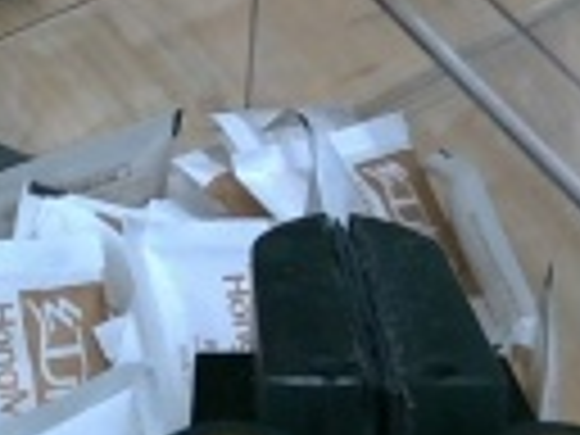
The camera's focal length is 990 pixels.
the point at (559, 15) observed depth = 14.2 in.
depth to the point at (124, 342) = 8.2 in.
the point at (333, 364) depth (from camera) = 3.3 in.
the point at (369, 355) depth value = 3.4 in.
Distance (the point at (559, 15), the point at (364, 115)) = 5.1 in.
depth reading for the point at (378, 101) = 10.3 in.
distance camera to the point at (364, 115) = 10.5 in.
depth of the point at (360, 147) = 10.2 in.
